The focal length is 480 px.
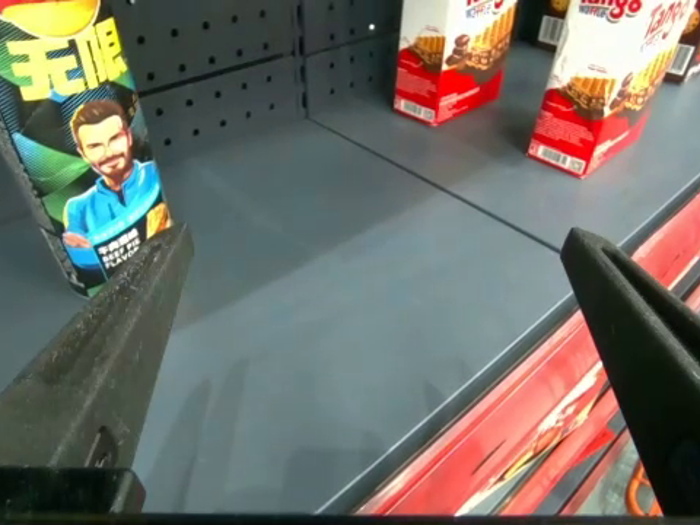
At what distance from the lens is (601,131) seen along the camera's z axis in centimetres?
32.3

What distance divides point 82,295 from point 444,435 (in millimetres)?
199

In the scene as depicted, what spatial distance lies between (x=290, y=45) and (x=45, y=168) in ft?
0.733

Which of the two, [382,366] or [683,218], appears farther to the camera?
[683,218]

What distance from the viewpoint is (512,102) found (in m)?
0.429

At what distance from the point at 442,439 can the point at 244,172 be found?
0.746ft

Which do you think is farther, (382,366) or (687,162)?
(687,162)

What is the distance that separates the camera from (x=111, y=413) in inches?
3.09

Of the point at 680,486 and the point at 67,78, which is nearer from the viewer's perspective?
the point at 680,486

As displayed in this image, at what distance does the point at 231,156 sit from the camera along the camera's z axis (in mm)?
353

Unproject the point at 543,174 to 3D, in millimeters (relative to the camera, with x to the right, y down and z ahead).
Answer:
(138, -63, 343)

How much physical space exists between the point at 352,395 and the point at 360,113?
278mm

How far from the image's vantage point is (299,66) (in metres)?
0.374

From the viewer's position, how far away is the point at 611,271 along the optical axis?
0.104m

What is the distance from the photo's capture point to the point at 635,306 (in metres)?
0.095

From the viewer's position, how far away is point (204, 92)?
0.334 metres

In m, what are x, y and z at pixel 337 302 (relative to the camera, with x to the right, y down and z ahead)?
(-0.007, 0.021, 0.245)

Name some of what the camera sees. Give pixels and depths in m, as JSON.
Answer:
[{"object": "grey shelf", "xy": [355, 263], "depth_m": 0.268}]
